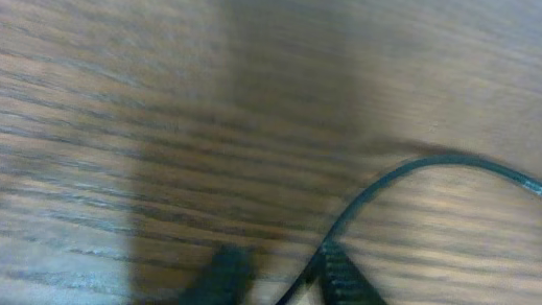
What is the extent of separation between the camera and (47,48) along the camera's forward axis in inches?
4.32

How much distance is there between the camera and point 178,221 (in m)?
0.115

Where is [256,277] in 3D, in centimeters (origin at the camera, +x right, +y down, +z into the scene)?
(-0.5, 4.3, 12.0)

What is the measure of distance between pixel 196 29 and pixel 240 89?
0.026 meters

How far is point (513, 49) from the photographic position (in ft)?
0.506

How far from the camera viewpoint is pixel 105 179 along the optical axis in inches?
4.37

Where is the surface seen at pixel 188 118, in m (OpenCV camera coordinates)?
(-0.028, -0.012, 0.118)

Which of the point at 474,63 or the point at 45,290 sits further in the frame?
the point at 474,63

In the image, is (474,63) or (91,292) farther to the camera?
(474,63)

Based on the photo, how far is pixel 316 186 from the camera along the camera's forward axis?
0.417ft

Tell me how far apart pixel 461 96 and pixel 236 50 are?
0.099 metres

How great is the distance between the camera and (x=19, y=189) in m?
0.105

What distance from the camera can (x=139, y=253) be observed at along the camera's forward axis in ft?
0.367

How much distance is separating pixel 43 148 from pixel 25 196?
0.050 ft

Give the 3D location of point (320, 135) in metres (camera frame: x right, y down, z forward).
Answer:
(0.019, -0.007, 0.129)

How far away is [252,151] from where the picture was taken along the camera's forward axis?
0.122 meters

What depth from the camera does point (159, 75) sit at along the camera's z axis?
0.384 ft

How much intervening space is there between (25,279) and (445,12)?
0.613 feet

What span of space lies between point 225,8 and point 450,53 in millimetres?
99

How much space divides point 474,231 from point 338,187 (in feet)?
0.215

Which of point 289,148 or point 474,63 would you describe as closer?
point 289,148
